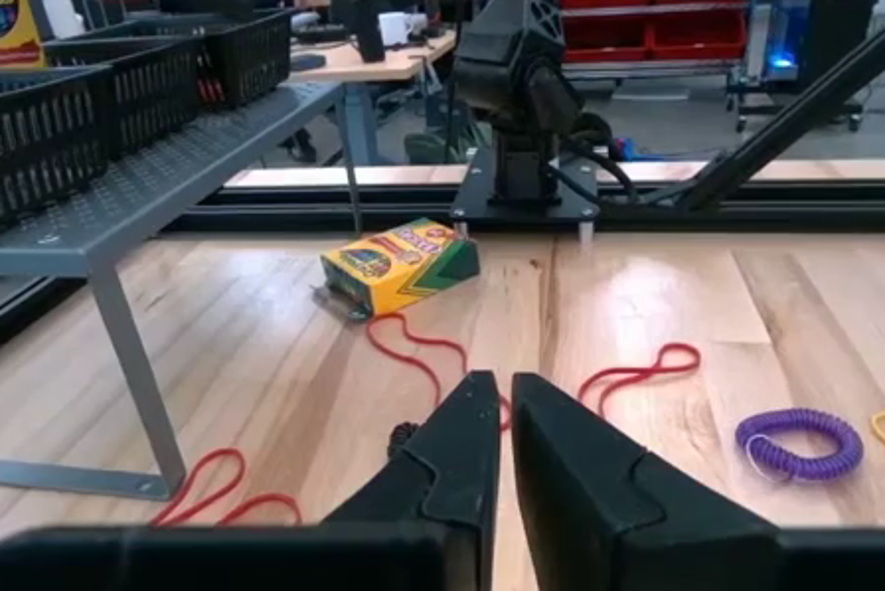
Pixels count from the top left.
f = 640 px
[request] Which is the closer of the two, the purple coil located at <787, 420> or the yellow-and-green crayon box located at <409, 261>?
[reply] The purple coil
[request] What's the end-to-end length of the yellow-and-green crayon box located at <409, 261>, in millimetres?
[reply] 108 millimetres
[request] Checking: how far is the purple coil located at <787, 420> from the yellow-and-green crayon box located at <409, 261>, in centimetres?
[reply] 26.0 centimetres
